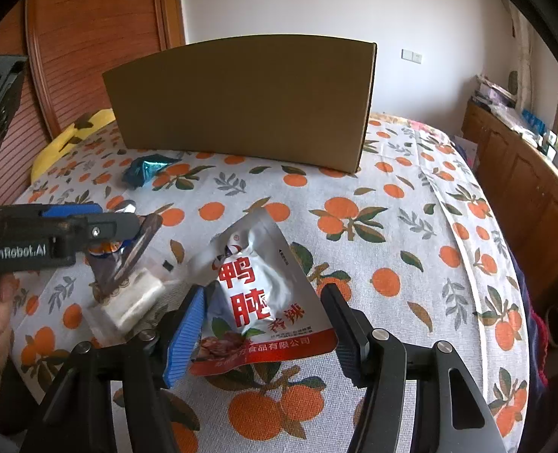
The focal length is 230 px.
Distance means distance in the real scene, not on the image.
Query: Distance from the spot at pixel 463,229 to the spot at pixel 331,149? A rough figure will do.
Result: The spot at pixel 331,149 and the spot at pixel 463,229 are 0.14 metres apart.
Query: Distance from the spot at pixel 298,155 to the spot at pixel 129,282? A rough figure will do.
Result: The spot at pixel 129,282 and the spot at pixel 298,155 are 0.17 metres apart.
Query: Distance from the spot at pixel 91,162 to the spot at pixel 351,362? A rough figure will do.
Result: The spot at pixel 351,362 and the spot at pixel 91,162 are 0.38 metres apart.
